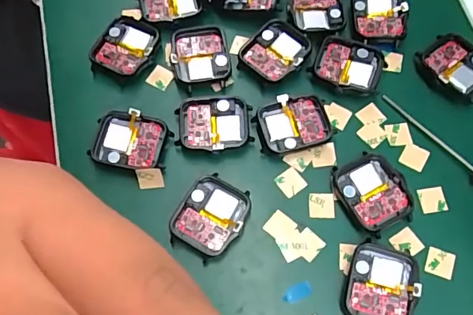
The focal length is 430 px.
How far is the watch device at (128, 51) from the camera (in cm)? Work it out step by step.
Endpoints: (100, 36), (153, 59)
Actual span ≈ 4.0 cm
Apparent span = √((153 - 100)² + (59 - 36)²) = 58 px
Distance = focal length × actual span / apparent span = 430 × 4.0 / 58 = 29.7 cm
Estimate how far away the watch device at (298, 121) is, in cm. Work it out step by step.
Endpoints: (257, 132), (326, 113)
Actual span ≈ 4.6 cm
Apparent span = √((326 - 257)² + (132 - 113)²) = 72 px
Distance = focal length × actual span / apparent span = 430 × 4.6 / 72 = 27.5 cm
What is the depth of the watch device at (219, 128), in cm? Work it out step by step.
Endpoints: (178, 125), (249, 125)
Actual span ≈ 4.6 cm
Apparent span = 249 - 178 = 71 px
Distance = focal length × actual span / apparent span = 430 × 4.6 / 71 = 27.9 cm
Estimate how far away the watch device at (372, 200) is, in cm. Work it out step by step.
Endpoints: (340, 167), (379, 237)
Actual span ≈ 4.9 cm
Apparent span = √((379 - 340)² + (237 - 167)²) = 80 px
Distance = focal length × actual span / apparent span = 430 × 4.9 / 80 = 26.3 cm
